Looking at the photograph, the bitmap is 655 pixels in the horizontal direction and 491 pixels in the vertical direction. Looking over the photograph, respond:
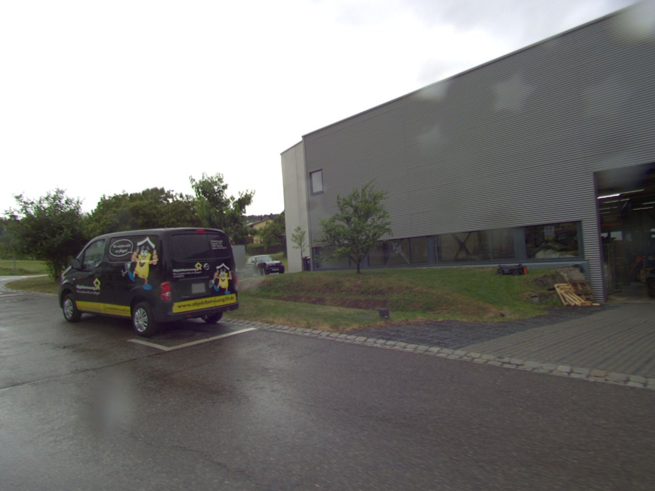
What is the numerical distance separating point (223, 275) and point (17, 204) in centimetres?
1473

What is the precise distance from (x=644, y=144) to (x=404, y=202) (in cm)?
919

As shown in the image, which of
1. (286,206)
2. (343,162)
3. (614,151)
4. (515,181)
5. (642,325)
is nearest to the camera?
(642,325)

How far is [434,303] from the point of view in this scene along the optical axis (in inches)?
535

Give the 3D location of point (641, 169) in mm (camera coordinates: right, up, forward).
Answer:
(12656, 3007, 18451)

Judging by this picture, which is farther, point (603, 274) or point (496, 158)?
point (496, 158)

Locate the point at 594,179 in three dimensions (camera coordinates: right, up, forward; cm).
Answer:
(929, 222, 1579)

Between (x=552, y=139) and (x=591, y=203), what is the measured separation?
2.65 metres

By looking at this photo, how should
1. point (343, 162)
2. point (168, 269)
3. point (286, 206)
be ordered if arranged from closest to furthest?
point (168, 269)
point (343, 162)
point (286, 206)

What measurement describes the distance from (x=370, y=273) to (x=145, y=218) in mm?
9505

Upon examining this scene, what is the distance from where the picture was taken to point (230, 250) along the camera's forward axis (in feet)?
25.7

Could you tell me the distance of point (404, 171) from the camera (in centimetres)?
2110

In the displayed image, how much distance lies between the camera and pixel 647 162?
15674mm

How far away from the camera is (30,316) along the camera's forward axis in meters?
9.15

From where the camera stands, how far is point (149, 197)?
1357 centimetres

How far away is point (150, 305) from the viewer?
6984 millimetres

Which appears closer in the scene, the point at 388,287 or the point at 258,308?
the point at 258,308

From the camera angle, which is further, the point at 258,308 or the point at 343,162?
the point at 343,162

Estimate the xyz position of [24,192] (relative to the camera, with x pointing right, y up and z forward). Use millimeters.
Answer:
(-12836, 2177, 17055)

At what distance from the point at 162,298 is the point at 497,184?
15.2 meters

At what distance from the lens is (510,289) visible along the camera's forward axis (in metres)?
14.2

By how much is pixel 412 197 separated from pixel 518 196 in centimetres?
481

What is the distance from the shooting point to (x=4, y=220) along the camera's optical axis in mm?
16745
